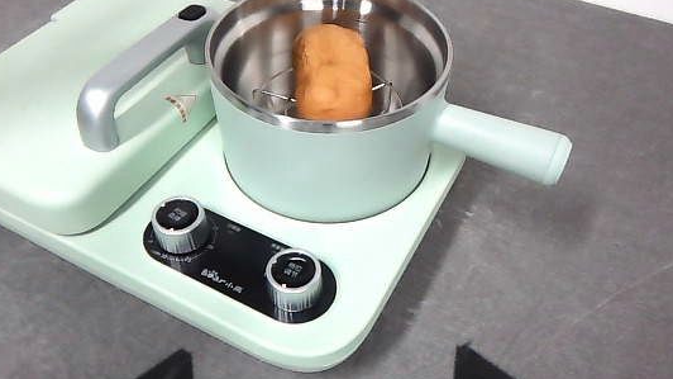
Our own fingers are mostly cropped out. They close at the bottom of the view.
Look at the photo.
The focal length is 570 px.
Figure out the distance from the fingertips to the potato. (Unit: inches) Tell me briefly. 10.5 inches, roughly.
Is the knobs inside 4 inches of the manipulator's finger tips? True or false? false
